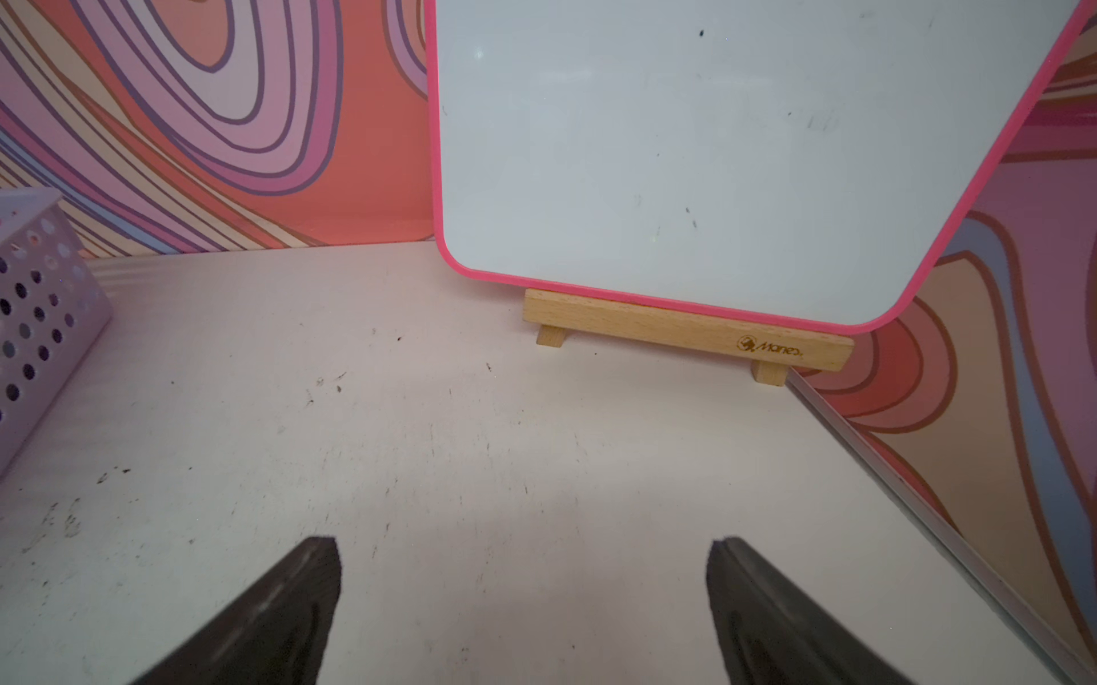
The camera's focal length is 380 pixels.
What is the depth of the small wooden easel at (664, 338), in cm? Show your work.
Physical span: about 20.5 cm
Edge pixels: (523, 317), (843, 365)
Apparent span = sqrt((843 - 523)^2 + (365 - 317)^2) = 324 px
Distance = focal length * physical span / apparent span = 380 * 20.5 / 324 = 24.0 cm
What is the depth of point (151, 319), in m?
0.279
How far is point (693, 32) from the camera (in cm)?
18.1
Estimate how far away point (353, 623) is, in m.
0.157
